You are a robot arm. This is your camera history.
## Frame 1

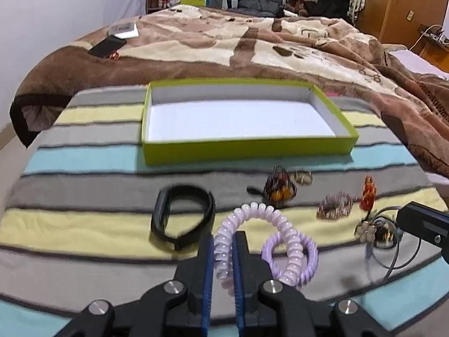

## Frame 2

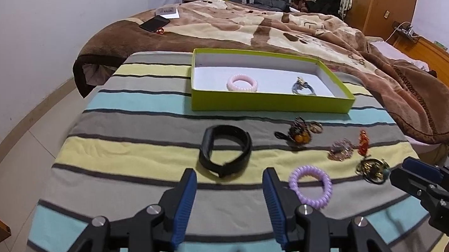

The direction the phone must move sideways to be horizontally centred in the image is right.
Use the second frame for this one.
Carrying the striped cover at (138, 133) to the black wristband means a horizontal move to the right in the frame.
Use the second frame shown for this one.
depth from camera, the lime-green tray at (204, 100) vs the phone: closer
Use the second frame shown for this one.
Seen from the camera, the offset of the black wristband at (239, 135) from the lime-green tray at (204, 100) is 0.04 metres right, 0.04 metres down and 0.02 metres back.
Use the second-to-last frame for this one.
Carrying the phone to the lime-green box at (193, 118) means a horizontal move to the right in the frame.
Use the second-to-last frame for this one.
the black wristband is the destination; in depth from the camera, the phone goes closer
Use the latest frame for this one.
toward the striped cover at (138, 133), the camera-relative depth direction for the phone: closer
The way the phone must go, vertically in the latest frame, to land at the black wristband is down.
